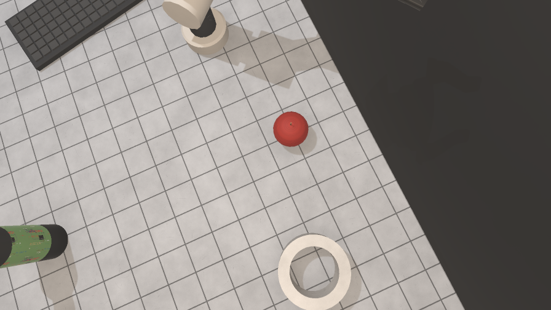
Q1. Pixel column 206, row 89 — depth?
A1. approximately 602 mm

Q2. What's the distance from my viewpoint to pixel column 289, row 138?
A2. approximately 527 mm

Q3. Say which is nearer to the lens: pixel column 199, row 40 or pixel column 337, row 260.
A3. pixel column 337, row 260

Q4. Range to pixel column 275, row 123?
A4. approximately 540 mm

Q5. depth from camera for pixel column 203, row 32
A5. approximately 569 mm

